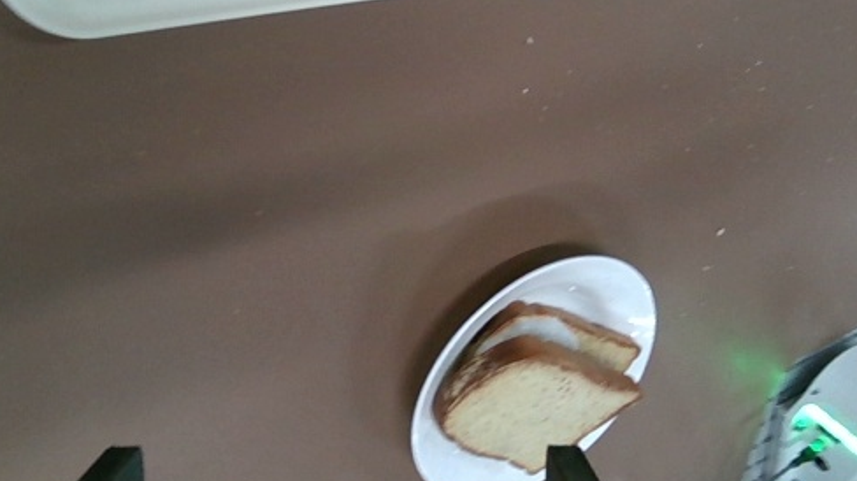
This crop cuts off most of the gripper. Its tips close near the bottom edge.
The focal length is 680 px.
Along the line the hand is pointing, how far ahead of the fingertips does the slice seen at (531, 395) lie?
294 mm
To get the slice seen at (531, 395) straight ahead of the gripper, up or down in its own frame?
down
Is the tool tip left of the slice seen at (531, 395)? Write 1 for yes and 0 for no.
1
